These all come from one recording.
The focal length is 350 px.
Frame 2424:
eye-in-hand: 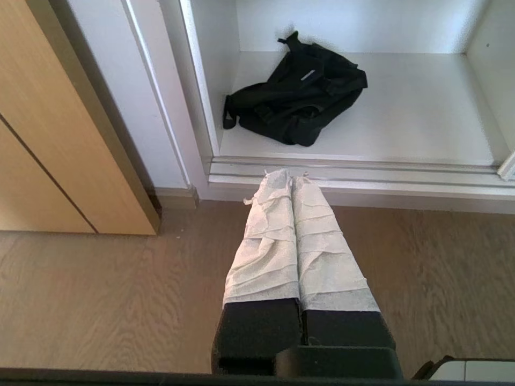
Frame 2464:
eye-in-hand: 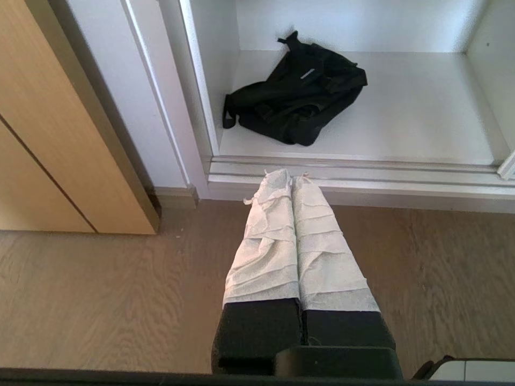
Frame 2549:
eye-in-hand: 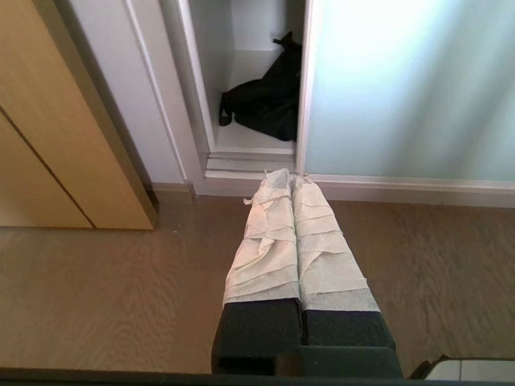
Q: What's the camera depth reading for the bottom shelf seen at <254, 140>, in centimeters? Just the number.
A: 98.1
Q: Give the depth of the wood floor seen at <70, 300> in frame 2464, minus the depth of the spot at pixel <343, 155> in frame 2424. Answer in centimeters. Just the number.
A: -13.7
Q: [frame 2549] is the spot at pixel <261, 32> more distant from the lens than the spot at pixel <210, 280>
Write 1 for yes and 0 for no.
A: 1
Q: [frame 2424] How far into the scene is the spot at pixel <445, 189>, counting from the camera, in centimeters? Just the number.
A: 85.5
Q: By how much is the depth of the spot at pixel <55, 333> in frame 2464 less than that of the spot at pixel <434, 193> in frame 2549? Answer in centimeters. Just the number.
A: 13.3
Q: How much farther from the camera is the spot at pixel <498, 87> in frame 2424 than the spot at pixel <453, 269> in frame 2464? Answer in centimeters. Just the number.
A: 16.8
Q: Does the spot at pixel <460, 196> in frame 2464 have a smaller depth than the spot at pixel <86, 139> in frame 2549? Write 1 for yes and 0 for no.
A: 0
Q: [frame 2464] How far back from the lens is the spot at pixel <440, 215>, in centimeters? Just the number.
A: 89.2
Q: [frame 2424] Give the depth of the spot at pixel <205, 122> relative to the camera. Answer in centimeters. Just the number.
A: 85.9
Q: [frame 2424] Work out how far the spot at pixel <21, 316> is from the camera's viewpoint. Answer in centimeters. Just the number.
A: 78.7
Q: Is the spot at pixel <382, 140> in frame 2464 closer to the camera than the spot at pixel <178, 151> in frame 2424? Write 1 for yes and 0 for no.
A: 0
